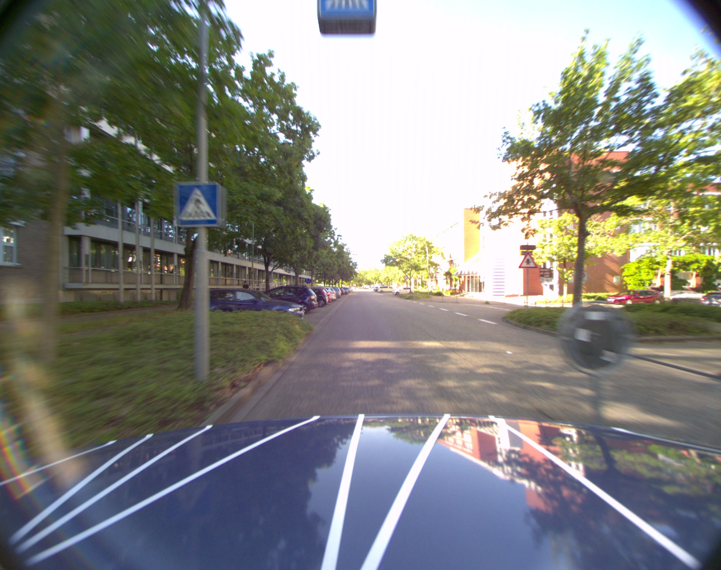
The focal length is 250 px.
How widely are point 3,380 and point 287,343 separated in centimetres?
400

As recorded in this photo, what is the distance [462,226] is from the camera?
44.6 metres

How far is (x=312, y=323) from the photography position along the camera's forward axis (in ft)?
37.6

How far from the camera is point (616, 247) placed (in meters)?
17.4

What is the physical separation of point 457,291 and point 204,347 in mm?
47120

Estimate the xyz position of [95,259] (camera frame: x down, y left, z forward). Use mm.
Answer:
(-1944, 18076, 17204)

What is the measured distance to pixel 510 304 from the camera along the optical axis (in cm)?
2575

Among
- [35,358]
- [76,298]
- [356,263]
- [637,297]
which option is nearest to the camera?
[35,358]

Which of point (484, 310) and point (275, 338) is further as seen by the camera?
point (484, 310)

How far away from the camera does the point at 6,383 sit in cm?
305

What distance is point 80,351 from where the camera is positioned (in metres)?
4.41

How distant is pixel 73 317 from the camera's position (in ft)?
34.8

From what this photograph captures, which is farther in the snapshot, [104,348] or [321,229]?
[321,229]

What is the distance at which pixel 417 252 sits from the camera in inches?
1563

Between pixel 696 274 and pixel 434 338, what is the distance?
162 feet

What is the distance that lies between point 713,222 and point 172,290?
3635 centimetres

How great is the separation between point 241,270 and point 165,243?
1722 cm

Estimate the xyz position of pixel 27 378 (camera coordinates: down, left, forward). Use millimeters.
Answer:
(1111, 4121, 3115)

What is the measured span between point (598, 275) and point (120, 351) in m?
45.9

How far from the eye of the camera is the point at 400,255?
3878cm

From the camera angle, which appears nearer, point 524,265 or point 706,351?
point 706,351

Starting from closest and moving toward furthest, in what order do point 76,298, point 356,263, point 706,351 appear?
1. point 706,351
2. point 76,298
3. point 356,263

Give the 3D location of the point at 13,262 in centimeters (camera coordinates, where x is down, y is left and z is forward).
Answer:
(-131, 1794, 1303)
